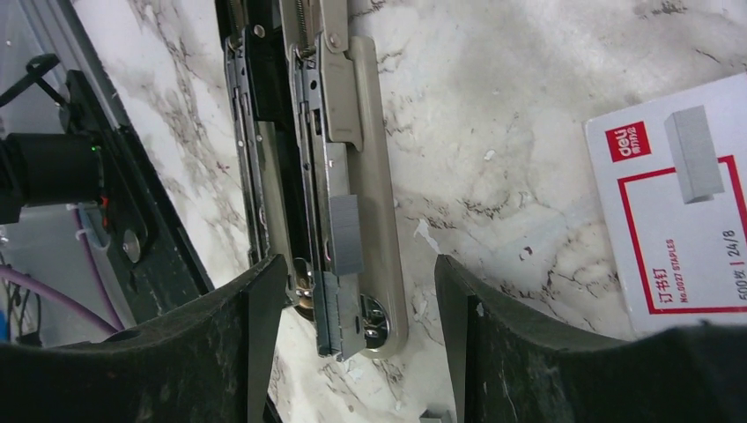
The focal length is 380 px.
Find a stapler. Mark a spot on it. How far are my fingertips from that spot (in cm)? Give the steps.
Where the fingertips would meet: pixel (362, 262), depth ≈ 14.9 cm
Stapler: pixel (302, 72), depth ≈ 16.6 cm
Ahead = object depth − fingertip depth = 16.6 − 14.9 = 1.7 cm
Right of the fingertips ≈ -2.6 cm
Down from the fingertips ≈ -8.0 cm
Straight-line distance = √(ahead² + right² + down²) = √(1.7² + (-2.6)² + (-8.0)²) = 8.6 cm
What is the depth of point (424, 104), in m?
0.162
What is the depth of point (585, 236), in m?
0.133
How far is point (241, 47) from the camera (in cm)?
18.5
